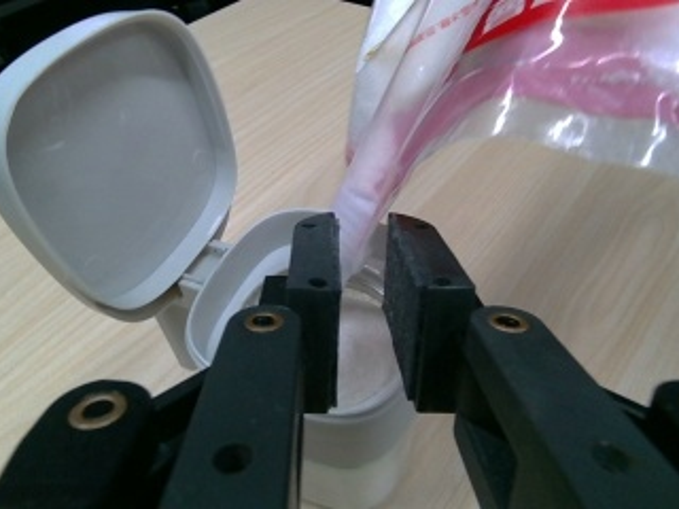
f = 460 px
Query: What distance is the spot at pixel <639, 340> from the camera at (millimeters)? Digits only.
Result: 243
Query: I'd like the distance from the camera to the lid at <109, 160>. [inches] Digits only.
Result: 5
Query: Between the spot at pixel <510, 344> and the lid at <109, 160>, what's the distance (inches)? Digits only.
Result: 4
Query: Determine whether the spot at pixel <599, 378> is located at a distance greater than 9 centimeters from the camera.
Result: yes
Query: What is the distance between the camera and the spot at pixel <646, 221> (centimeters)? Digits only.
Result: 30
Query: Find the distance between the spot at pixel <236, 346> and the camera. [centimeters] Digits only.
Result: 7
